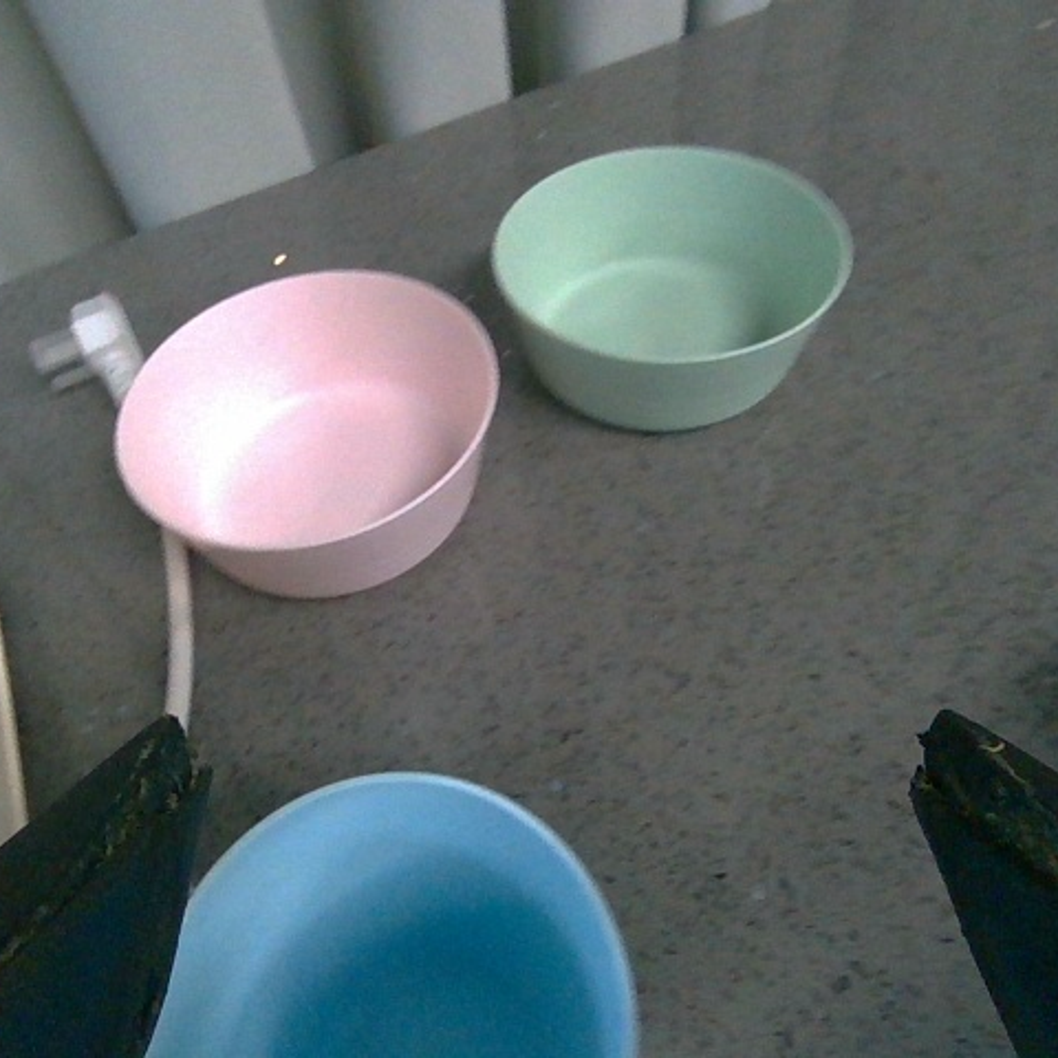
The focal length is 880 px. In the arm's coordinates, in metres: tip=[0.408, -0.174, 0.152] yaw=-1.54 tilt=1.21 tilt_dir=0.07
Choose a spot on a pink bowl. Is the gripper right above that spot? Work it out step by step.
Pink bowl: pixel (300, 430)
Where the gripper would land: (544, 895)
Error right in the image ≈ -0.078 m
Error up in the image ≈ 0.185 m
Image right, in the arm's axes = (cos(yaw), sin(yaw)) = (cos(-1.54), sin(-1.54)) = (0.031, -1.000)
Image up, in the arm's axes = (-sin(yaw), cos(yaw)) = (1.000, 0.031)
Move = error right × image right + error up × image up = -0.078 × (0.031, -1.000) + 0.185 × (1.000, 0.031) = (0.183, 0.084) m
Target = tip + move = (0.408, -0.174) + (0.183, 0.084) = (0.591, -0.090) m
Length of the move = √(0.183² + 0.084²) = 0.201 m
Lined up (within 0.02 m)? 0.201 ≥ 0.02, so no
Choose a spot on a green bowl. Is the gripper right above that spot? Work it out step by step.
Green bowl: pixel (668, 276)
Where the gripper would land: (544, 895)
Error right in the image ≈ 0.062 m
Error up in the image ≈ 0.254 m
Image right, in the arm's axes = (cos(yaw), sin(yaw)) = (cos(-1.54), sin(-1.54)) = (0.031, -1.000)
Image up, in the arm's axes = (-sin(yaw), cos(yaw)) = (1.000, 0.031)
Move = error right × image right + error up × image up = 0.062 × (0.031, -1.000) + 0.254 × (1.000, 0.031) = (0.256, -0.054) m
Target = tip + move = (0.408, -0.174) + (0.256, -0.054) = (0.664, -0.228) m
Length of the move = √(0.256² + (-0.054)²) = 0.262 m
Lined up (within 0.02 m)? 0.262 ≥ 0.02, so no
